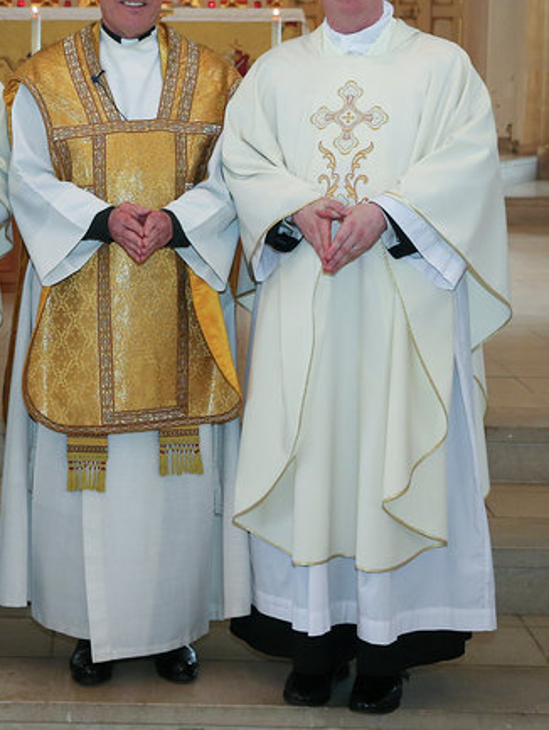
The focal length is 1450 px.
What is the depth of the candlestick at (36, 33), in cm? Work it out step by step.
Opposite edges: (35, 6), (35, 53)
Real span ≈ 19.3 cm
Apparent span = 53 - 6 = 47 px
Depth = focal length · real span / apparent span = 1450 · 19.3 / 47 = 595.4 cm
